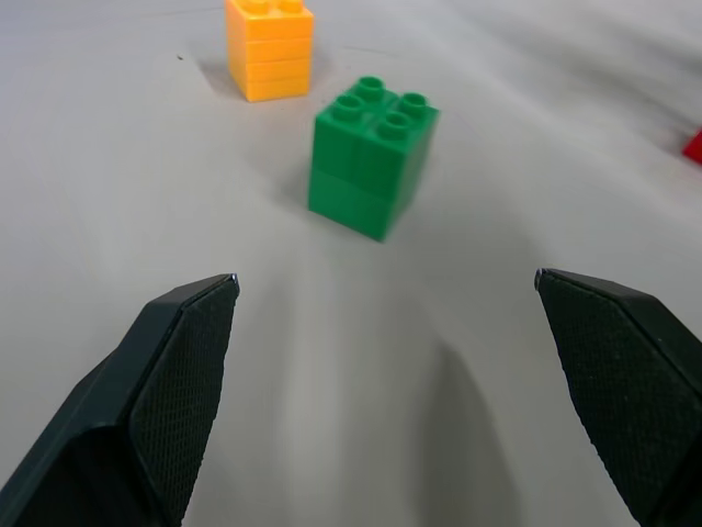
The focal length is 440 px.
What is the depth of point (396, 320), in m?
0.133
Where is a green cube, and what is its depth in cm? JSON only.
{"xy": [373, 154], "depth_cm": 13.4}
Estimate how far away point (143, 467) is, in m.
0.058
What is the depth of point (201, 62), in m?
0.227
